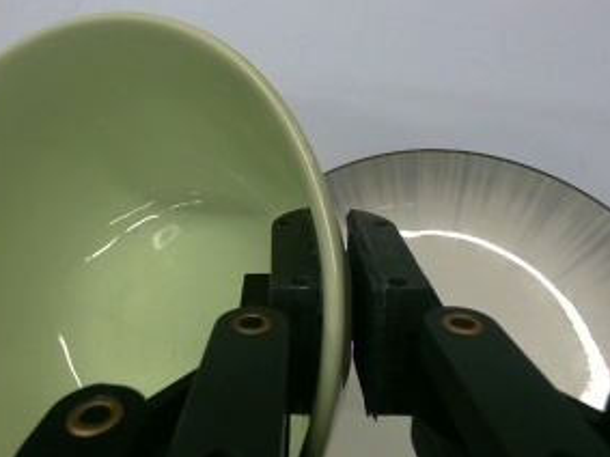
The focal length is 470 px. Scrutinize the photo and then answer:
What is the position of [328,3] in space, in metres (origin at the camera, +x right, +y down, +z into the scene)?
(0.015, -0.140, 0.289)

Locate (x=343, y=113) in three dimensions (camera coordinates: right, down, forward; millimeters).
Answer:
(20, -61, 248)

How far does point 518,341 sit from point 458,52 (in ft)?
0.514

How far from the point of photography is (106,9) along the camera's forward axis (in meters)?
0.322

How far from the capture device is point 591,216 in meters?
0.180

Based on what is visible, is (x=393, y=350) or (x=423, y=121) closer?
(x=393, y=350)

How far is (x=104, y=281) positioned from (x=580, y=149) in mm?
215

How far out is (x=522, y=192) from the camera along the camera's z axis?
0.190 m

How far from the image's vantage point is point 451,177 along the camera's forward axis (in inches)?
7.62

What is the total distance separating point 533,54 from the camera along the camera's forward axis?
247 mm

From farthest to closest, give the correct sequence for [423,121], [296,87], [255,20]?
[255,20] → [296,87] → [423,121]

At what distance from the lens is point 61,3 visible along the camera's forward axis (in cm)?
33.2

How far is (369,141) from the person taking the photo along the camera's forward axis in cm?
23.8

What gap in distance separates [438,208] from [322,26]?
147 millimetres

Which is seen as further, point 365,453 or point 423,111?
point 423,111

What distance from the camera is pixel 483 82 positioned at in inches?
9.60

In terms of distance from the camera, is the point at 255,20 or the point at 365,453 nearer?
the point at 365,453

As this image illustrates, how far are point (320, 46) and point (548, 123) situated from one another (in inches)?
5.14

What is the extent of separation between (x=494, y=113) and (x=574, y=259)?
85 mm

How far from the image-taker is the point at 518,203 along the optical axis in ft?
0.627

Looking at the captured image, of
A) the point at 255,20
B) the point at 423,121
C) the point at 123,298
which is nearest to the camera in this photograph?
the point at 123,298

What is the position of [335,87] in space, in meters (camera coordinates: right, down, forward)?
(0.017, -0.078, 0.257)

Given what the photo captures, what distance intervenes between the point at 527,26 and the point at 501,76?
3.9 centimetres
